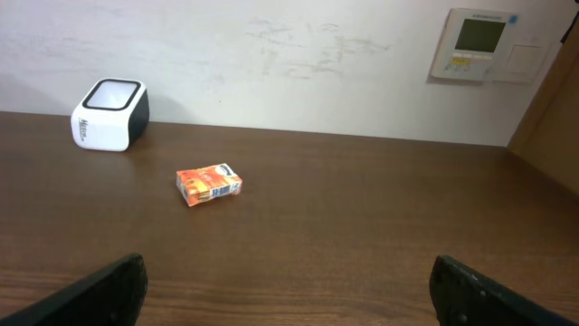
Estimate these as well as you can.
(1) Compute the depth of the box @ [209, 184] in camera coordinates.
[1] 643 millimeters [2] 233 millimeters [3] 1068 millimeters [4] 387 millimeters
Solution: [4]
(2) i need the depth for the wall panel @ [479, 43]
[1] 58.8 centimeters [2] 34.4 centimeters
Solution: [1]
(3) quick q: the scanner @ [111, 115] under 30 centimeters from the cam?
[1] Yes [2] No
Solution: [2]
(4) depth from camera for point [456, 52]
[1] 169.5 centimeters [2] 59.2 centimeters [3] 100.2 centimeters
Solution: [2]
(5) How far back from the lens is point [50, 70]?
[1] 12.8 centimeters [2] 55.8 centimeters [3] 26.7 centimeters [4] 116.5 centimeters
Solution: [2]
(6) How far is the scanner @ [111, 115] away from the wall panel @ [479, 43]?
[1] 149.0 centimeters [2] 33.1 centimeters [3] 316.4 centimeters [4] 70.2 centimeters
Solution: [4]
